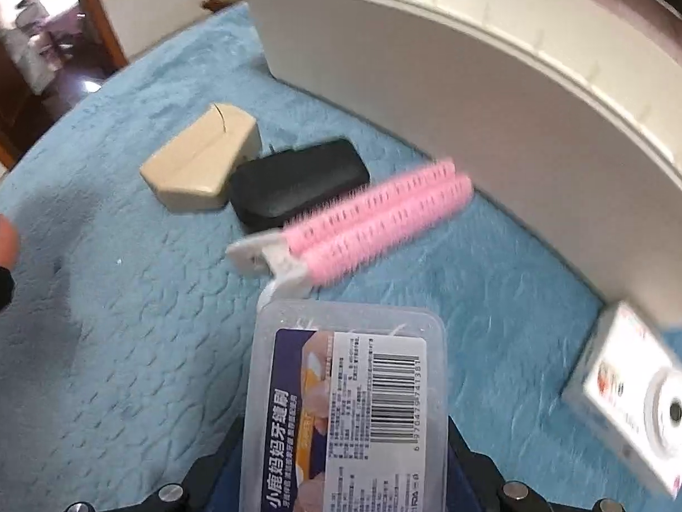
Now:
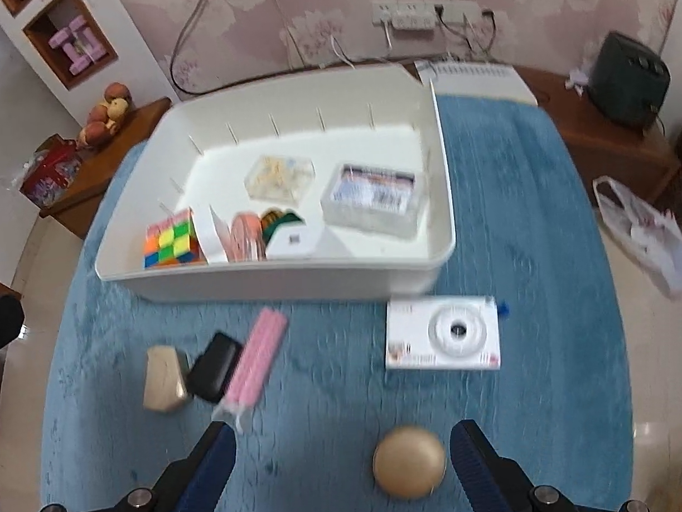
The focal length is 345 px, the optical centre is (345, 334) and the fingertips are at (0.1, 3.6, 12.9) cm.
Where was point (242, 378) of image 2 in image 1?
[335, 226]
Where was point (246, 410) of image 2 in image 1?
[299, 282]
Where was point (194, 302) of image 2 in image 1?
[328, 101]
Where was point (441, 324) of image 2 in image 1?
[666, 389]
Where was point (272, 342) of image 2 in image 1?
[423, 215]
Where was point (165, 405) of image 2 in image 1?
[170, 185]
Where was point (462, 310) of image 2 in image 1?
out of view
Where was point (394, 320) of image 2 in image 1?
[621, 333]
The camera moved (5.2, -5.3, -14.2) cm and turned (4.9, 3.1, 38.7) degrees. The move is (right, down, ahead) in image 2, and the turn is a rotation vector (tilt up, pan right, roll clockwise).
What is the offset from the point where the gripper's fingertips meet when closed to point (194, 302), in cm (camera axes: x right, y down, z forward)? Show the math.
In image 1: (328, 101)
Lens distortion: too large to triangulate
Estimated depth ≈ 31.9 cm
Right of the camera ≈ -15.0 cm
Down from the camera ≈ -3.2 cm
From the fingertips = (right, down, depth) − fingertips = (-15.0, -3.2, 31.9) − (0.1, 3.6, 12.9) = (-15.1, -6.8, 19.0) cm
Between the fingers? no
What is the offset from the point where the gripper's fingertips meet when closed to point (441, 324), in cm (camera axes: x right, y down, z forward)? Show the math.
In image 1: (666, 389)
Lens distortion: too large to triangulate
Estimated depth ≈ 25.2 cm
Right of the camera ≈ 7.3 cm
Down from the camera ≈ -0.7 cm
From the fingertips = (right, down, depth) − fingertips = (7.3, -0.7, 25.2) − (0.1, 3.6, 12.9) = (7.2, -4.3, 12.3) cm
Between the fingers? no
